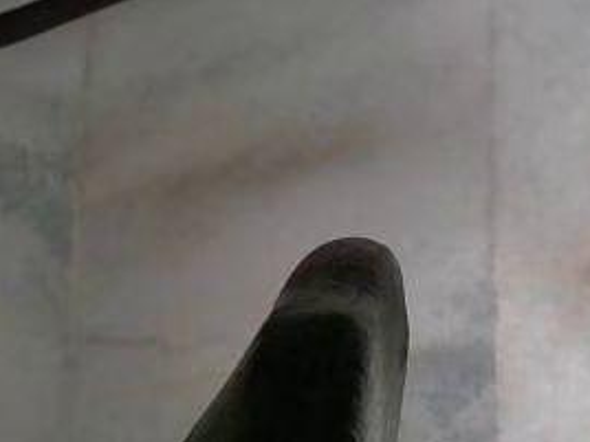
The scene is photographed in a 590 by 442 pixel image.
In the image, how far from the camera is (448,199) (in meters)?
0.669

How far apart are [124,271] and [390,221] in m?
0.205

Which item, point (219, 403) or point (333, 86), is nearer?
point (219, 403)

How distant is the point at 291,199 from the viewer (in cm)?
69.2

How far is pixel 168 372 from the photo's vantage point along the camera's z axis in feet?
2.219

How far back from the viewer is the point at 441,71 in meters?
0.695

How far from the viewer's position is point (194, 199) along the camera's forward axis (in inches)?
27.67

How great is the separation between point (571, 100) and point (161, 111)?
322mm

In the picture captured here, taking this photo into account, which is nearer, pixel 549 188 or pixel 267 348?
pixel 267 348

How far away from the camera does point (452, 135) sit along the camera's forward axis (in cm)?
68.0

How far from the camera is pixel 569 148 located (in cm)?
66.3

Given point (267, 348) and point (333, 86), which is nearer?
point (267, 348)

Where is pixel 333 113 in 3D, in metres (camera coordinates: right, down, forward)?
(0.031, -0.085, 0.702)

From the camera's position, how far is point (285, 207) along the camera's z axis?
0.690m

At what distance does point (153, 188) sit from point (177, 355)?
0.428 feet

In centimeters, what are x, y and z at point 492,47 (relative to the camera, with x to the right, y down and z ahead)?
(15.7, -13.9, 69.2)

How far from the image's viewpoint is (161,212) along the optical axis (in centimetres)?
70.7

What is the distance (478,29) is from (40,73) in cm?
34.8

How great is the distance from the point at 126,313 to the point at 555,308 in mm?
319

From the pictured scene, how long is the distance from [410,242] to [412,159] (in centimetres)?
6.5

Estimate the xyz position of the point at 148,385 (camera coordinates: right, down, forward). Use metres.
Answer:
(-0.104, 0.120, 0.677)
